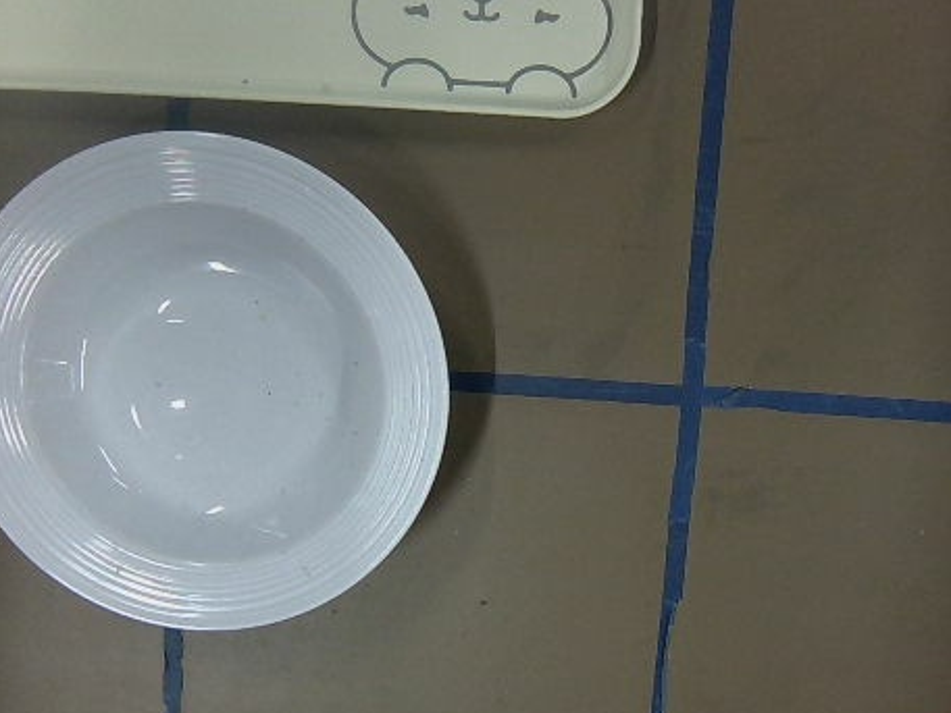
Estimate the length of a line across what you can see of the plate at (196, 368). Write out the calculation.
Real size ≈ 22.1 cm
Edge pixels: (195, 134), (195, 628)
Size in the image = 628 - 134 = 494 px
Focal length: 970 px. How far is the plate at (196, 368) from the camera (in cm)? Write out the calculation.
Distance from the camera = focal length * real size / size in the image = 970 * 22.1 / 494 = 43.4 cm
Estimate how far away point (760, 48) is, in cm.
43.6
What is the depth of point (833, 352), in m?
0.46
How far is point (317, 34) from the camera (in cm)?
43.3
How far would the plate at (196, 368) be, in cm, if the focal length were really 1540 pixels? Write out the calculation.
Distance from the camera = focal length * real size / size in the image = 1540 * 22.1 / 494 = 68.9 cm
